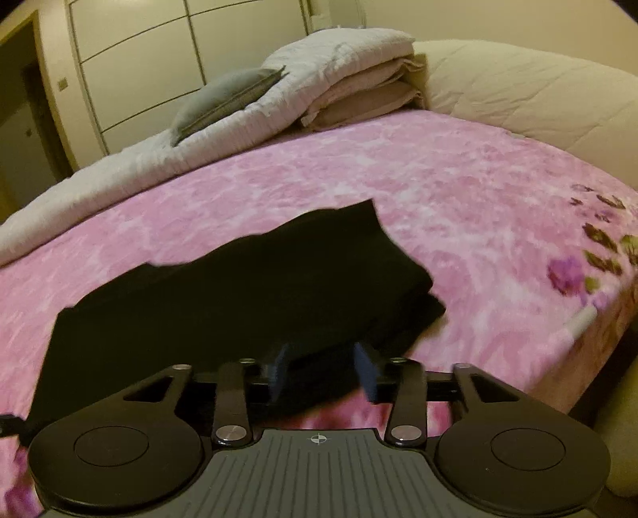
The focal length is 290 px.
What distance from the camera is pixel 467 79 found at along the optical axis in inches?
24.76

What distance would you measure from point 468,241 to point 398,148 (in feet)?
1.207

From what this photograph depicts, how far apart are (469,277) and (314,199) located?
27.5 cm

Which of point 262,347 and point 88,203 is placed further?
point 88,203

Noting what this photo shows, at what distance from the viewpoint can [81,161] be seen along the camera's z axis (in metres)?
1.470

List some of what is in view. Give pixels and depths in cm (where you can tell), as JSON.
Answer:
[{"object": "big cream cushion", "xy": [518, 88], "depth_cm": 49.5}, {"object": "folded white quilt", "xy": [339, 60], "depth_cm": 67.7}, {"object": "black cloth", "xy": [239, 299]}, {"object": "gray pillow", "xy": [223, 100], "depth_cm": 70.4}]

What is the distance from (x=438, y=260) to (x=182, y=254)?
1.130 ft

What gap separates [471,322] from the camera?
0.711ft

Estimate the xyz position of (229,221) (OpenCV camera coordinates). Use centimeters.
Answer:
(-14.0, -8.3, 45.3)

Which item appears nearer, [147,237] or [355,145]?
[147,237]

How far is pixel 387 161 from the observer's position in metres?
0.528

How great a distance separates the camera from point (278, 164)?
24.42 inches

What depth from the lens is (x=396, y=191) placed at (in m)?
0.424

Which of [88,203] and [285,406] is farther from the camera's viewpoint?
[88,203]

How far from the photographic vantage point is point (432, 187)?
41.1 cm

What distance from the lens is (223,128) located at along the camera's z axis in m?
0.703

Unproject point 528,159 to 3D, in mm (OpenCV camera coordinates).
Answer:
(422, -227, 444)

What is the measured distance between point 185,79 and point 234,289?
2.012 metres
